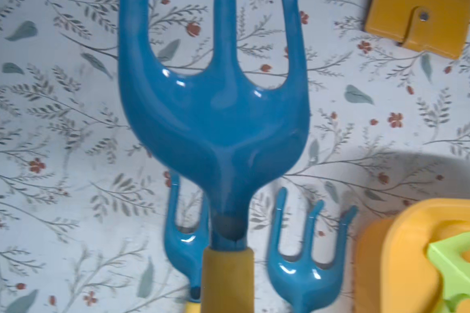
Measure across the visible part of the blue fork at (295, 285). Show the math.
Real size ≈ 6.2 cm
Edge pixels: (270, 280), (338, 294)
Size in pixels = √((338 − 270)² + (294 − 280)²) = 69 px
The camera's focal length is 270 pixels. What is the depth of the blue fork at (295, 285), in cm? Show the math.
Distance from the camera = focal length × real size ÷ size in pixels = 270 × 6.2 ÷ 69 = 24.3 cm
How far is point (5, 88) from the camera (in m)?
0.270
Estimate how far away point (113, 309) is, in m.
0.244
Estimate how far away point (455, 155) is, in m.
0.280
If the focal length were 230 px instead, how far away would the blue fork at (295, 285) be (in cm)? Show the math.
Distance from the camera = focal length × real size ÷ size in pixels = 230 × 6.2 ÷ 69 = 20.7 cm
